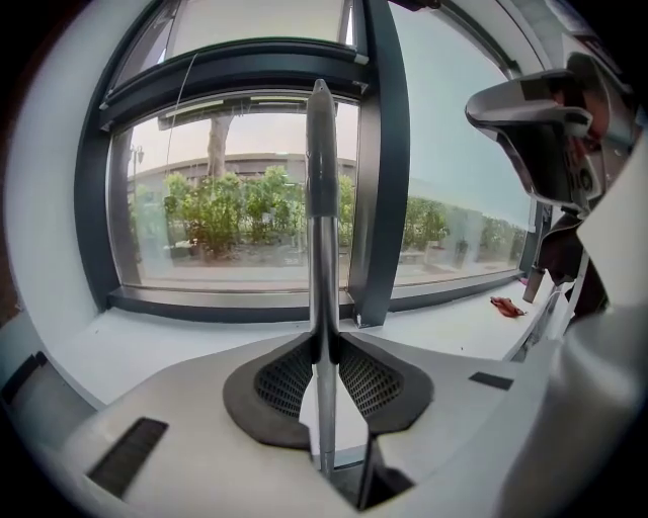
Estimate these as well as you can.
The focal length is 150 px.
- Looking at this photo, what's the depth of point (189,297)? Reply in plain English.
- Seen from the camera, point (189,297) lies at a depth of 337 mm.
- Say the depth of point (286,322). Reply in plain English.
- The distance from the camera to point (286,322) is 368 mm.
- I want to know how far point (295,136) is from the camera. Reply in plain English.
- Measured from the camera, point (295,136) is 336 mm away.
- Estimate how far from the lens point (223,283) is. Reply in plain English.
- Point (223,283) lies at roughly 399 mm from the camera.
